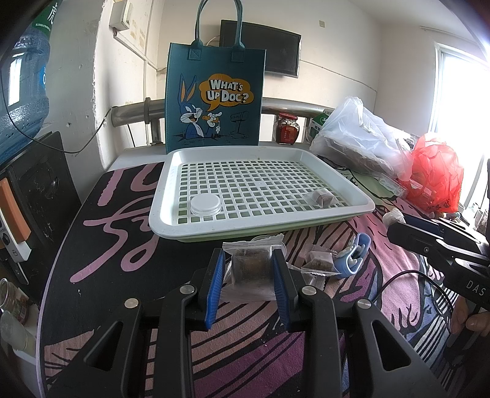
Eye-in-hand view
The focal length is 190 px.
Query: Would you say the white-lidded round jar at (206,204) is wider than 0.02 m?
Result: yes
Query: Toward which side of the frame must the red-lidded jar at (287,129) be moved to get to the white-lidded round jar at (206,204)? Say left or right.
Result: left
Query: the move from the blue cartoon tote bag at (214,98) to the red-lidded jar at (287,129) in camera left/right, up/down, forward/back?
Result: 0.212 m to the right, 0.030 m down, 0.134 m forward
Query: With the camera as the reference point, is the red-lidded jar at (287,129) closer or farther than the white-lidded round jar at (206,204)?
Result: farther
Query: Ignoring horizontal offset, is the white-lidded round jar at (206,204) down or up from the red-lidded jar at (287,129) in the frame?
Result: down
